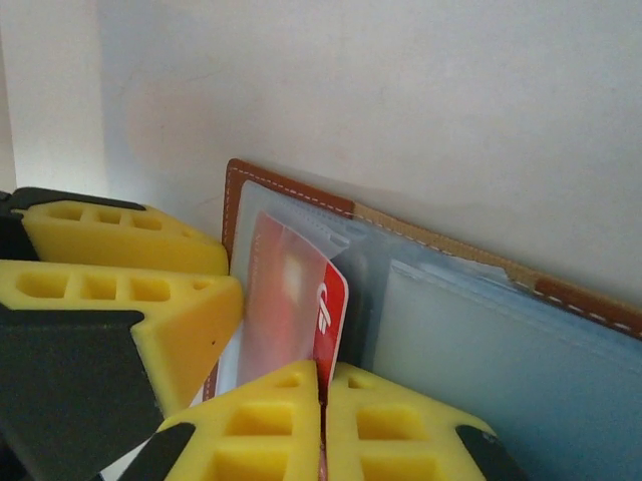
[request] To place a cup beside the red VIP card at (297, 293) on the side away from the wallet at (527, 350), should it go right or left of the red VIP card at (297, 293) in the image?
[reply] Left
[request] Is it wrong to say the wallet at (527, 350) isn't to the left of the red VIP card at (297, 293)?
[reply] No
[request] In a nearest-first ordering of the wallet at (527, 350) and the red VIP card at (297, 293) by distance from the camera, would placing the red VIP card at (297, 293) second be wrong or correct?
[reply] Correct
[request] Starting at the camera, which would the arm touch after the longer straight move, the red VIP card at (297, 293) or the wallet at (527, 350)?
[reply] The red VIP card
